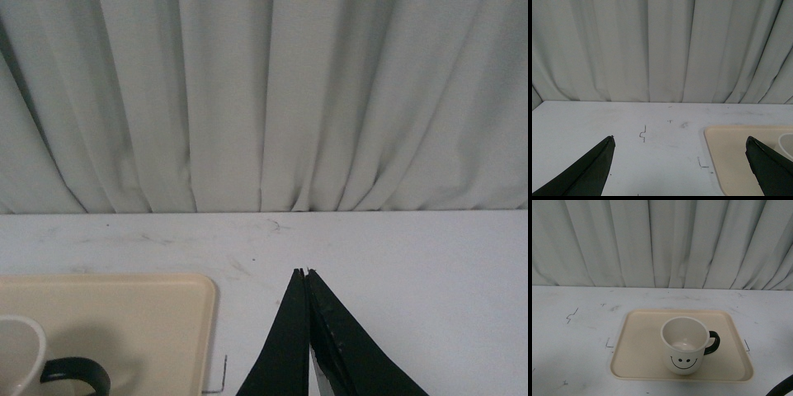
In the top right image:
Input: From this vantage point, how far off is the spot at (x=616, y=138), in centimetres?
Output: ~45.4 centimetres
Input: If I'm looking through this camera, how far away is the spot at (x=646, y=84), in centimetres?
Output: ~55.6 centimetres
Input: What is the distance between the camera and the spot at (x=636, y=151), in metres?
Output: ~0.416 metres
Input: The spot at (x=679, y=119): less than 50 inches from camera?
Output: Yes
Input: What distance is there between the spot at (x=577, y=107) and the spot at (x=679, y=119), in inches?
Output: ~14.5 inches
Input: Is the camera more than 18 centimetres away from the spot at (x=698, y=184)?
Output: Yes
